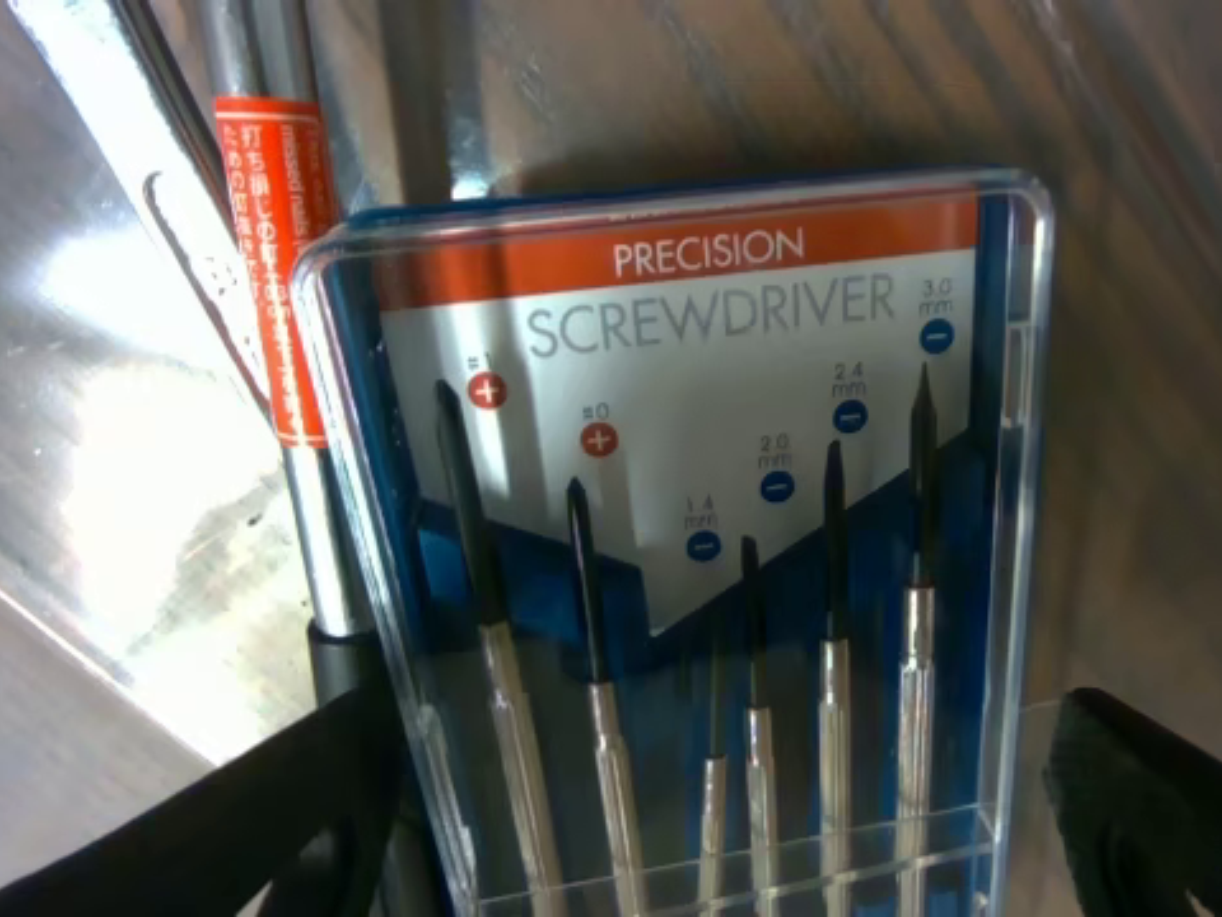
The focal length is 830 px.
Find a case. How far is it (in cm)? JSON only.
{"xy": [670, 334], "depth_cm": 7.7}
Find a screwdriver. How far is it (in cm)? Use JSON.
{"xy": [614, 778], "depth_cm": 9.1}
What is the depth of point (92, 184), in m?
0.102
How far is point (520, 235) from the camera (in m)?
0.075
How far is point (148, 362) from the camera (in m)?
0.111
